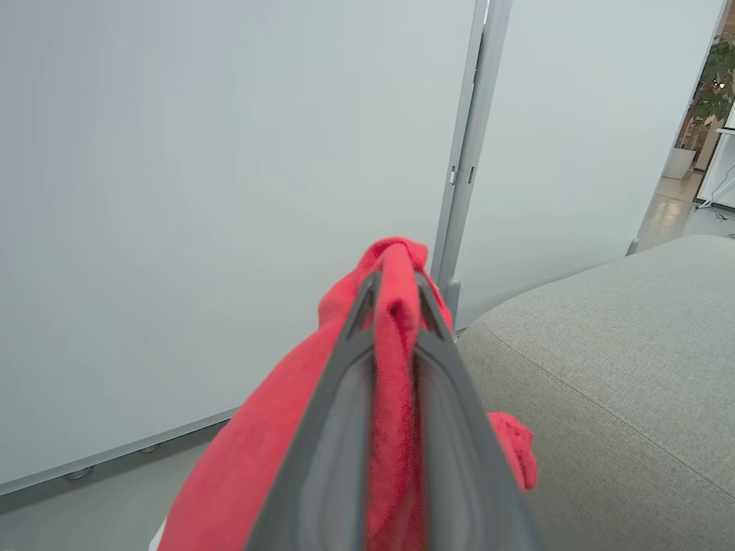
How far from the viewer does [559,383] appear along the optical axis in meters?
0.438

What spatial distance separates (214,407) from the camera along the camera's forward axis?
651 mm

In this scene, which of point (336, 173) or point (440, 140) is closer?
point (336, 173)

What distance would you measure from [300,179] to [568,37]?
25.35 inches

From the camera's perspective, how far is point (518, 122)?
0.757 metres

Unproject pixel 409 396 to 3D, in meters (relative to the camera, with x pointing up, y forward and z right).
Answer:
(-0.025, 0.077, 0.009)

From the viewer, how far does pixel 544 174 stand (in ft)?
2.892

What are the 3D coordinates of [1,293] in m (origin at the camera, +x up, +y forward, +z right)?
(-0.021, 0.418, -0.413)

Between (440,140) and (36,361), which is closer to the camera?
(36,361)

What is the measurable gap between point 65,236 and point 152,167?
12.5 centimetres

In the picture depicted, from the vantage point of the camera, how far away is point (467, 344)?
1.795 feet

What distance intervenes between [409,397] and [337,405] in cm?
1.6

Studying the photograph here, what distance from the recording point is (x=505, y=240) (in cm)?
91.2

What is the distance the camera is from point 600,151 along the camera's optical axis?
97.7cm

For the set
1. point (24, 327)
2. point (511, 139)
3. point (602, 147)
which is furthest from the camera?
point (602, 147)

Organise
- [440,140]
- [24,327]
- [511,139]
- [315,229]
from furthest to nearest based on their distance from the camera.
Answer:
1. [511,139]
2. [440,140]
3. [315,229]
4. [24,327]

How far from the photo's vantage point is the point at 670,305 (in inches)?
21.62

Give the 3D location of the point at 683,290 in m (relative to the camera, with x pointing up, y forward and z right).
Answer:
(-0.026, 0.597, 0.535)

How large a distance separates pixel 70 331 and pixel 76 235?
13.1 cm

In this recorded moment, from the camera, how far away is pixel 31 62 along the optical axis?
1.133 feet

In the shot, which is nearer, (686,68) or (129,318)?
(129,318)

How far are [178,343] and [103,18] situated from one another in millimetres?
412

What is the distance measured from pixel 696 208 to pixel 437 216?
3.927 meters
